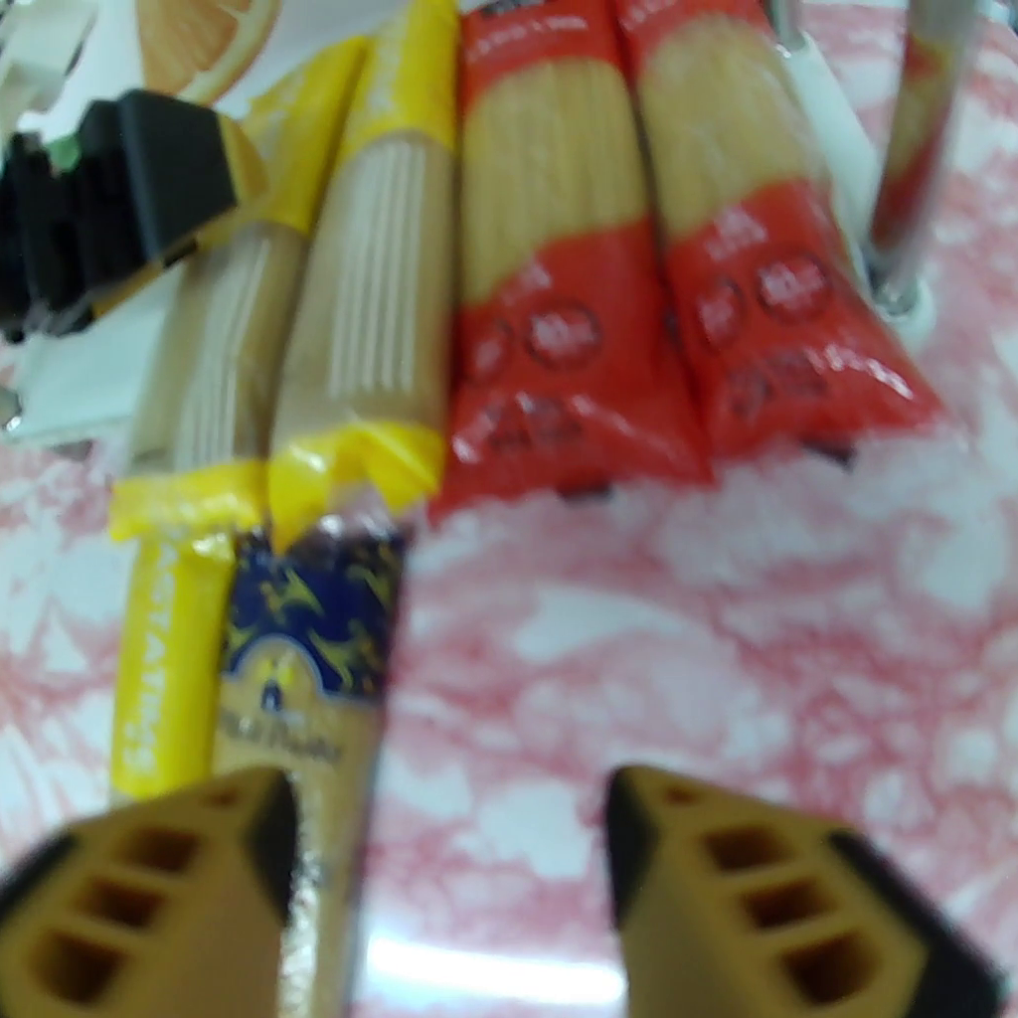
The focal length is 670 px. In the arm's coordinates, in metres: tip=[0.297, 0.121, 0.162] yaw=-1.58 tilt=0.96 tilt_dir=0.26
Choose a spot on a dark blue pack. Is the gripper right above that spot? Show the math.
Dark blue pack: pixel (302, 676)
Spot straight below the gripper: (608, 778)
Gap right in the picture ≈ -0.115 m
Gap up in the picture ≈ 0.043 m
Picture right, in the arm's axes = (cos(yaw), sin(yaw)) = (cos(-1.58), sin(-1.58)) = (-0.009, -1.000)
Picture up, in the arm's axes = (-sin(yaw), cos(yaw)) = (1.000, -0.009)
Move = gap right * picture right + gap up * picture up = -0.115 * (-0.009, -1.000) + 0.043 * (1.000, -0.009) = (0.044, 0.115) m
Target = tip + move = (0.297, 0.121) + (0.044, 0.115) = (0.341, 0.236) m
Distance to move = sqrt(0.044^2 + 0.115^2) = 0.123 m
Lined up (within 0.02 m)? 0.123 >= 0.02, so no
